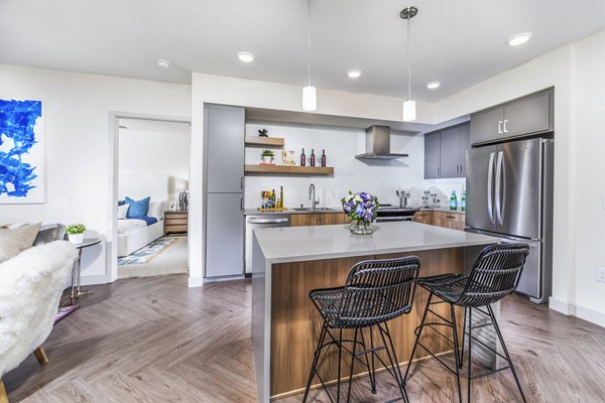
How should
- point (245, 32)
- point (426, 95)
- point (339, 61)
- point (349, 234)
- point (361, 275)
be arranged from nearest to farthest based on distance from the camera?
point (361, 275)
point (349, 234)
point (245, 32)
point (339, 61)
point (426, 95)

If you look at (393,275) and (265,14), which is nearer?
(393,275)

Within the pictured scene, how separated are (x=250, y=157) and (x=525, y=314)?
380 centimetres

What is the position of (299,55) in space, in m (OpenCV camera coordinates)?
(-0.03, -1.56, 2.85)

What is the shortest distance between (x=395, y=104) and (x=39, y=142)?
471cm

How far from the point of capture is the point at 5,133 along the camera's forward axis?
3014mm

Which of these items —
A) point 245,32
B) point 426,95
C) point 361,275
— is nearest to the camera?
point 361,275

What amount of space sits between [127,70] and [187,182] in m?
4.63

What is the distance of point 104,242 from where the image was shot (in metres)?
3.37

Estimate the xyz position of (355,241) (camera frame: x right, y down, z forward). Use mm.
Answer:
(341, 257, 1713)

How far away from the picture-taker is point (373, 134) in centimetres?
438

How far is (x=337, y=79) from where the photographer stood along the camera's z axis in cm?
343

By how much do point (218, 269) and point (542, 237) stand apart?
3.69 metres

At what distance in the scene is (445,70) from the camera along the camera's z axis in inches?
124

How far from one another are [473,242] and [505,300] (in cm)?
188

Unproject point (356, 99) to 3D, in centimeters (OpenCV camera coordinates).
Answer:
(80, -151, 392)

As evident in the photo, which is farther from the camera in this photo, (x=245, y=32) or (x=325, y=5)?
(x=245, y=32)

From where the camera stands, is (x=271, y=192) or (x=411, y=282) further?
(x=271, y=192)

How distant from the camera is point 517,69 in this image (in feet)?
10.0

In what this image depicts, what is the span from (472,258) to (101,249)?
4050 millimetres

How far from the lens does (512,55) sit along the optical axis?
282 cm

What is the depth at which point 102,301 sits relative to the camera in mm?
2842

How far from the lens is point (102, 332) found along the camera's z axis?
2.23 meters
